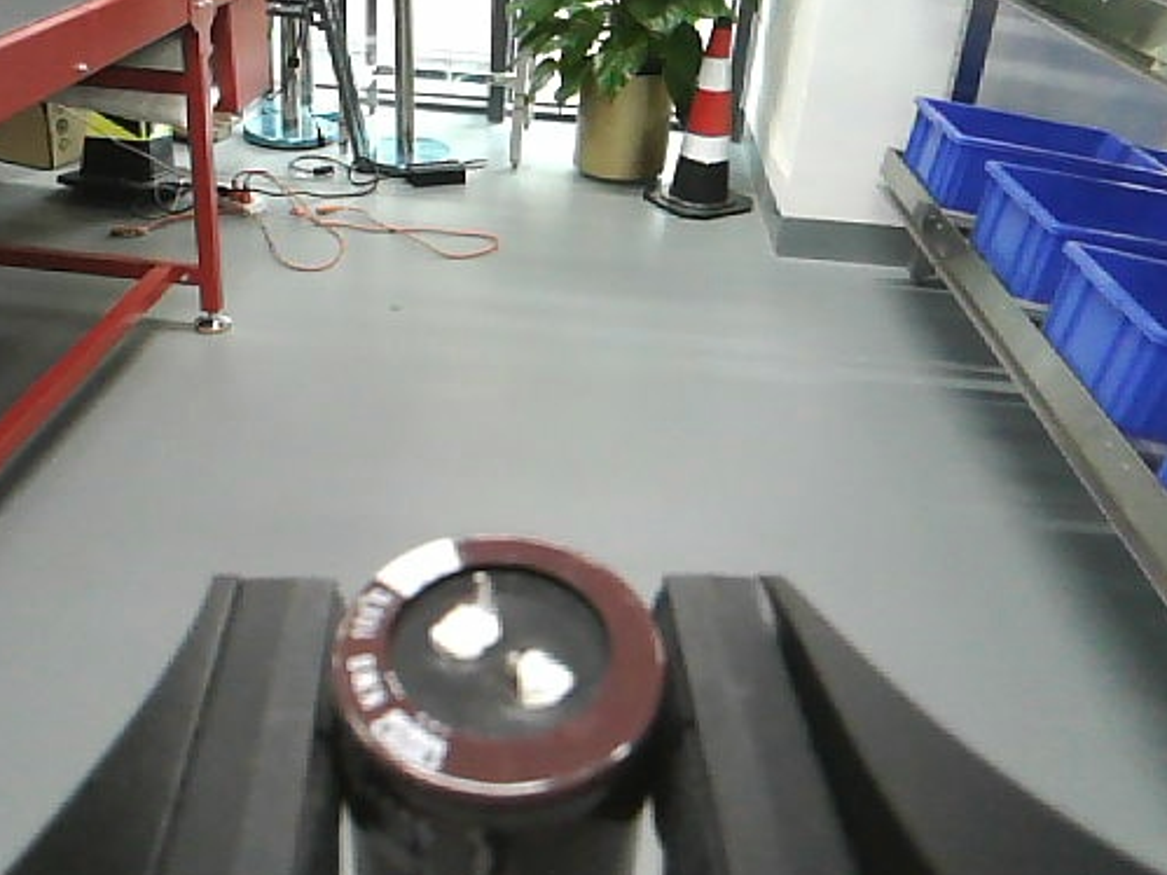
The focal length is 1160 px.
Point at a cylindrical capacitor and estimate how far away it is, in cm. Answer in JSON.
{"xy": [494, 658], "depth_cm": 9.8}
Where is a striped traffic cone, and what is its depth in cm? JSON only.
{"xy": [698, 195], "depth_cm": 318.5}
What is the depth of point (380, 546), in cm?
185.5
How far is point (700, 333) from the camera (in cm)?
257.6
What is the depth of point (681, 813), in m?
0.094
